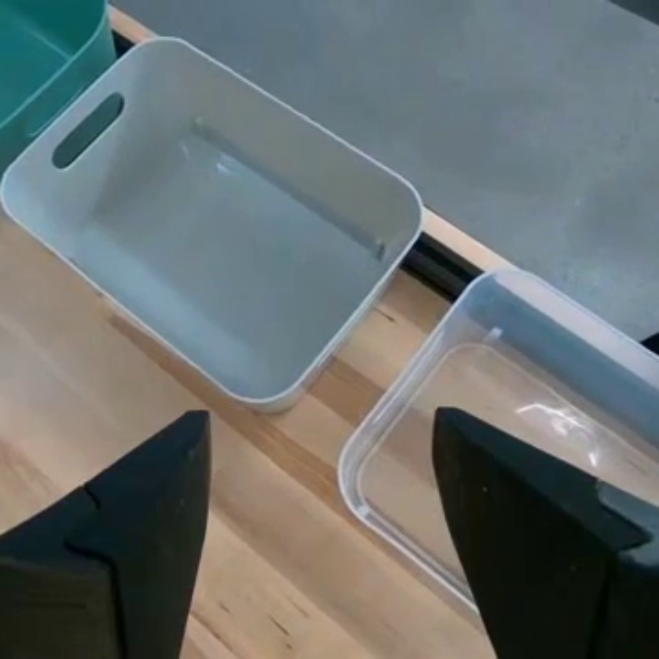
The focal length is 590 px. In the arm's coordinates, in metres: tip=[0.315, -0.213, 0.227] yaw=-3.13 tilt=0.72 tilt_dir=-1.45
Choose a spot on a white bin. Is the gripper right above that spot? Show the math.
White bin: pixel (235, 226)
Where the gripper would land: (330, 513)
Gap right in the picture ≈ -0.057 m
Gap up in the picture ≈ 0.179 m
Picture right, in the arm's axes = (cos(yaw), sin(yaw)) = (cos(-3.13), sin(-3.13)) = (-1.000, -0.012)
Picture up, in the arm's axes = (-sin(yaw), cos(yaw)) = (0.012, -1.000)
Move = gap right × picture right + gap up × picture up = -0.057 × (-1.000, -0.012) + 0.179 × (0.012, -1.000) = (0.059, -0.178) m
Target = tip + move = (0.315, -0.213) + (0.059, -0.178) = (0.374, -0.391) m
Length of the move = √(0.059² + (-0.178)²) = 0.188 m
Lined up (within 0.02 m)? 0.188 ≥ 0.02, so no
